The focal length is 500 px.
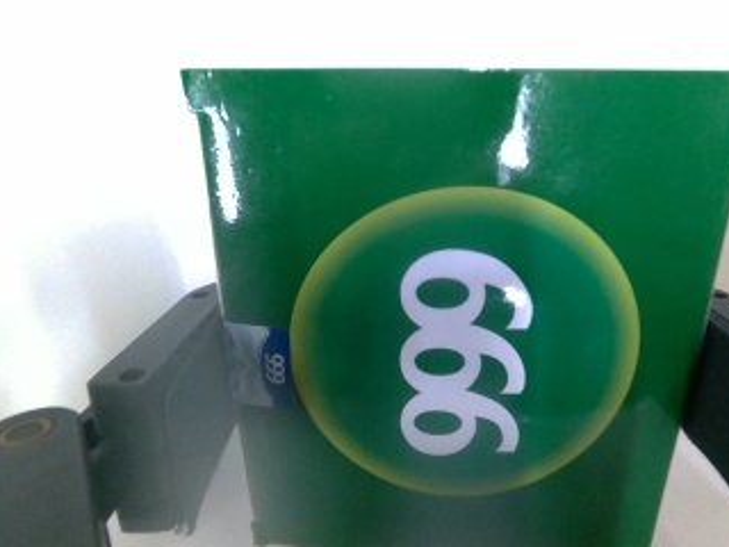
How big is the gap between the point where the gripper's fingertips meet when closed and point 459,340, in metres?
0.039

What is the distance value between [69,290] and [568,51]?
17.4cm

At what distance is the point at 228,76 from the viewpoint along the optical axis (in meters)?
0.066

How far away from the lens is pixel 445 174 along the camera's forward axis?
66mm

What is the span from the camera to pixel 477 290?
0.070 meters

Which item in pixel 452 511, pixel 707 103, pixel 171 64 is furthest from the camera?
pixel 171 64

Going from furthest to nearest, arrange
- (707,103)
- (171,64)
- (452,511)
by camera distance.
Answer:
(171,64), (452,511), (707,103)

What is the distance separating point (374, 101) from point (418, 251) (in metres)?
0.021

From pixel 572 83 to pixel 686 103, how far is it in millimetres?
15

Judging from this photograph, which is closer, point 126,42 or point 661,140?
point 661,140

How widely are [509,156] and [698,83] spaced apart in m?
0.025

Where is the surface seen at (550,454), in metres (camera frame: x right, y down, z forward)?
(0.030, 0.029, 0.077)

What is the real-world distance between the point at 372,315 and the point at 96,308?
13.9 centimetres

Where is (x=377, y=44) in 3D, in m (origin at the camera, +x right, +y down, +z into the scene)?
(0.004, -0.061, 0.131)

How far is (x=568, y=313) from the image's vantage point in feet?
0.229

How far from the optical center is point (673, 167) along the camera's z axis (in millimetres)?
63

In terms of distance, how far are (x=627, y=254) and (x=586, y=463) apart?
0.116 ft

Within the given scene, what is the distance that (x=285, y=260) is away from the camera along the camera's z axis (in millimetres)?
74

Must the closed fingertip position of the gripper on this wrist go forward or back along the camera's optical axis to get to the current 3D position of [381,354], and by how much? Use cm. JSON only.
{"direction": "back", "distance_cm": 3.6}

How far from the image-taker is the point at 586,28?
0.121 m

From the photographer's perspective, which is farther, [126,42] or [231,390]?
[126,42]

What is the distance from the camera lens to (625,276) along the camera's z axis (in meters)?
0.068

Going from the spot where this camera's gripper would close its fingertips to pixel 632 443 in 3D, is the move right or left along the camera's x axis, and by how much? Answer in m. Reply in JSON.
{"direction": "right", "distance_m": 0.025}

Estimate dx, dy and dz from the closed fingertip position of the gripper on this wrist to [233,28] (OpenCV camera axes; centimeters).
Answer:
(-5.3, -7.3, 2.6)

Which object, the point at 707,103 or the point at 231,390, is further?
the point at 231,390

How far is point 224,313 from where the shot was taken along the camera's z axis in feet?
0.262

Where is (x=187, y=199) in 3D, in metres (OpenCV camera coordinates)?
(-0.054, -0.023, 0.157)
